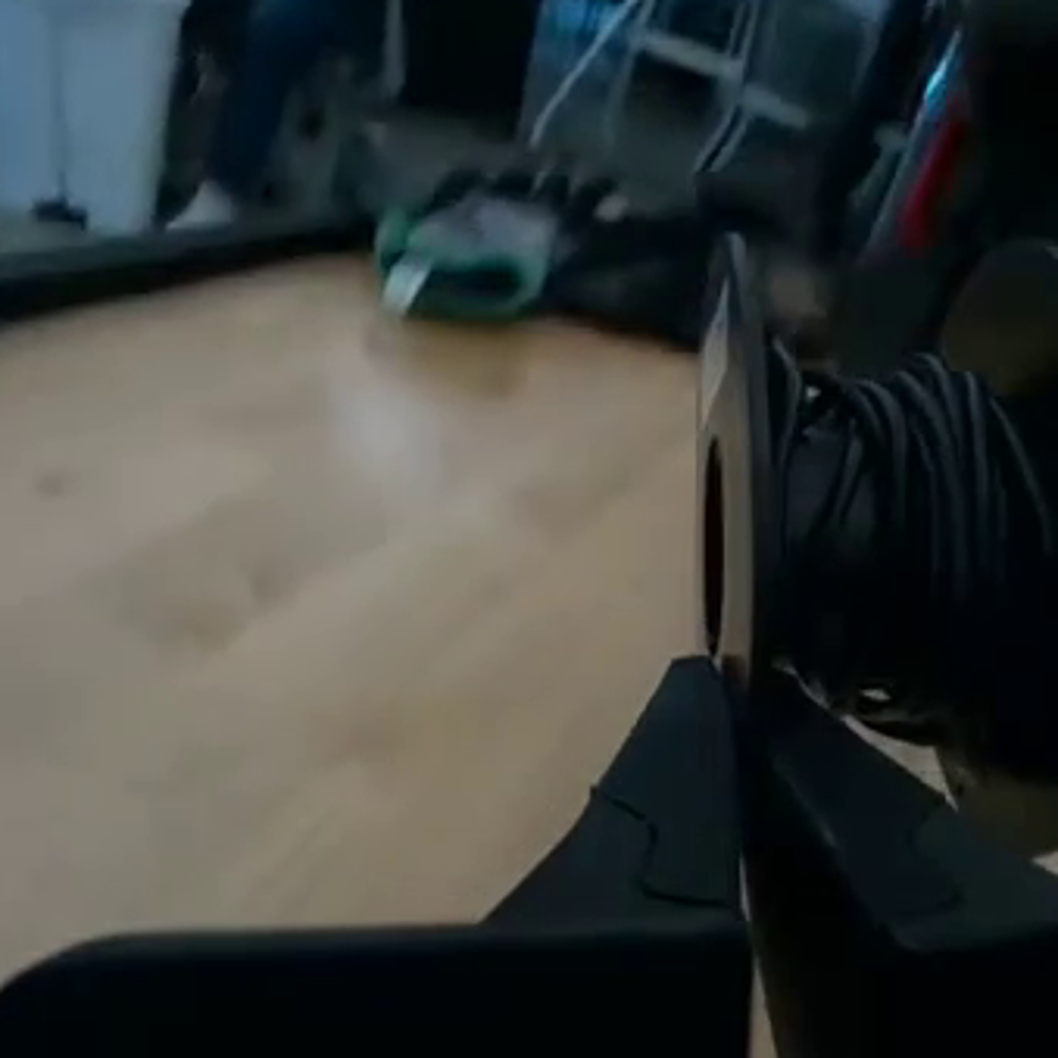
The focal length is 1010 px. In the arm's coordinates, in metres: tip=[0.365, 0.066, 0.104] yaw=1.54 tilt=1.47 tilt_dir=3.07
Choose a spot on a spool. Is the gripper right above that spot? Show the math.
Spool: at (912, 550)
Going straight down, the gripper lands at: (745, 717)
Offset right in the image: about 0.016 m
Offset up in the image: about 0.015 m
Image right, in the arm's axes = (cos(yaw), sin(yaw)) = (cos(1.54), sin(1.54)) = (0.031, 1.000)
Image up, in the arm's axes = (-sin(yaw), cos(yaw)) = (-1.000, 0.031)
Move = offset right * image right + offset up * image up = 0.016 * (0.031, 1.000) + 0.015 * (-1.000, 0.031) = (-0.015, 0.016) m
Goal = tip + move = (0.365, 0.066) + (-0.015, 0.016) = (0.350, 0.082) m
Length of the move = sqrt((-0.015)^2 + 0.016^2) = 0.022 m
Lined up (within 0.02 m)? 0.022 >= 0.02, so no
